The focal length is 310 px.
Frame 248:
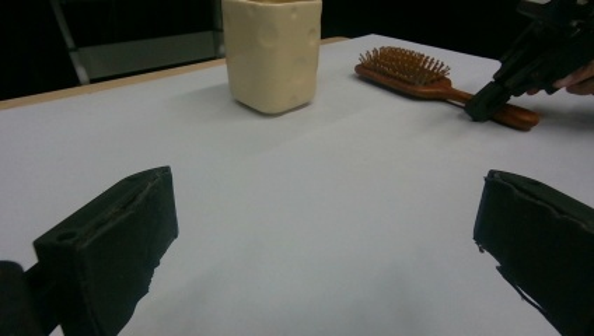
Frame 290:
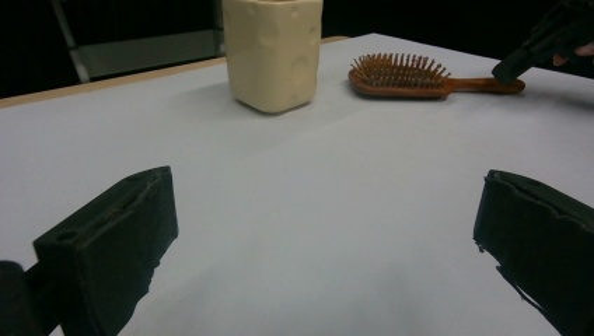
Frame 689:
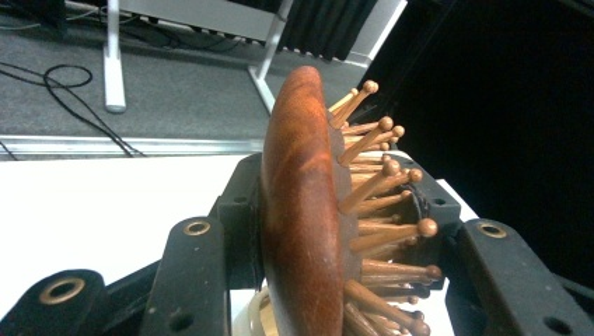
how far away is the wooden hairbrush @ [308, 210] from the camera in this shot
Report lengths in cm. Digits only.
6.5
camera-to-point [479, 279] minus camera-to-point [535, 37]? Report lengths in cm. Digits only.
-89.4
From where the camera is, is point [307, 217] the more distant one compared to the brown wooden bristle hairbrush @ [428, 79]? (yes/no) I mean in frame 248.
No
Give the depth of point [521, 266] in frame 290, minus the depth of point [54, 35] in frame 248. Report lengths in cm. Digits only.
-123.9
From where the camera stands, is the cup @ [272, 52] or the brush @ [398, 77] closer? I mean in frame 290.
cup
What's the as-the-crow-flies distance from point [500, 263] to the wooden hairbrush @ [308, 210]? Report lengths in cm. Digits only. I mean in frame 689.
4.0
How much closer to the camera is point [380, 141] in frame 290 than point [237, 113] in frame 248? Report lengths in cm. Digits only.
4.7
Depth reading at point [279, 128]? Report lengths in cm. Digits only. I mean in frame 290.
31.2
